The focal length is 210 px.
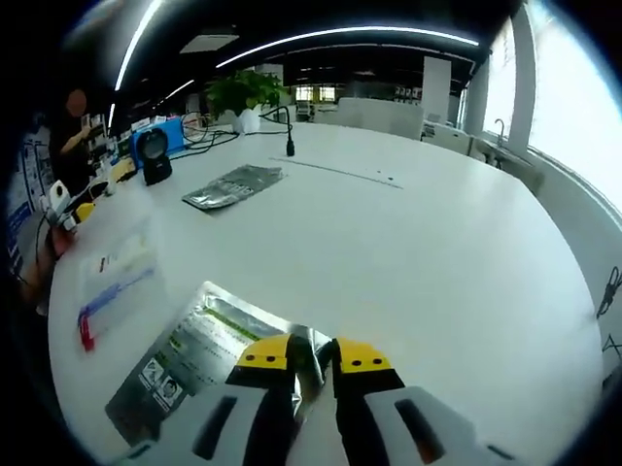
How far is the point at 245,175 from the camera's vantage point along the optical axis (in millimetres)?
332

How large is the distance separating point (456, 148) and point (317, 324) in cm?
279.4

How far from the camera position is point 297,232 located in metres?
0.213

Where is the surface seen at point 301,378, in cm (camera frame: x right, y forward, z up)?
(-1.2, 10.0, -8.1)

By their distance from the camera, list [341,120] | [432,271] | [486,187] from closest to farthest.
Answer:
[432,271], [486,187], [341,120]

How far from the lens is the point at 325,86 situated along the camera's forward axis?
4.284 m

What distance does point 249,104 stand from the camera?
641 mm

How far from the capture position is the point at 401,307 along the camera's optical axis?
0.144 metres

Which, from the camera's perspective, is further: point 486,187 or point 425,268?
point 486,187

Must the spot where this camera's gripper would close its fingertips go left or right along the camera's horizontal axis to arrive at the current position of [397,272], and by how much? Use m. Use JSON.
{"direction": "right", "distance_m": 0.054}

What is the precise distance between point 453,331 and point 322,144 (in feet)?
1.782

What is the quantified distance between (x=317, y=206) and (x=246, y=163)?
249mm

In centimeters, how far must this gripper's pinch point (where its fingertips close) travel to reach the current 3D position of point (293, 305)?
3.7

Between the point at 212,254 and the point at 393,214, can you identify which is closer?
the point at 212,254

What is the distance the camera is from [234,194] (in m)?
0.274

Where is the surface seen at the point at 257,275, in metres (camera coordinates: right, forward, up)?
(-0.055, 0.165, -0.030)

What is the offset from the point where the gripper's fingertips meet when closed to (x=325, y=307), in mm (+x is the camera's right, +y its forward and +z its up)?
(-10, 17, 6)

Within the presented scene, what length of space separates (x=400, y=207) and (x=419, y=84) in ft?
18.514

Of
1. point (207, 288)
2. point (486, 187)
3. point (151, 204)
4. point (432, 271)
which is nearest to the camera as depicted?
point (207, 288)

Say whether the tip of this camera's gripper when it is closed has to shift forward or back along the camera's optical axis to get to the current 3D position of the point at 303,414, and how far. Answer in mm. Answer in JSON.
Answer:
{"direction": "back", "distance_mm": 44}

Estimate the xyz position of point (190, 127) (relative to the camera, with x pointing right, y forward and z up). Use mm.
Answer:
(-877, 1013, 743)

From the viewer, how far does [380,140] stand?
0.630m

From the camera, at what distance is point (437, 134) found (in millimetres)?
2207

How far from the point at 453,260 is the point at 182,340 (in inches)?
9.89

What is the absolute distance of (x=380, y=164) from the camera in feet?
1.314

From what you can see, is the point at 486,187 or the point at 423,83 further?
the point at 423,83

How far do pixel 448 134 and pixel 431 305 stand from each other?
2.836 m
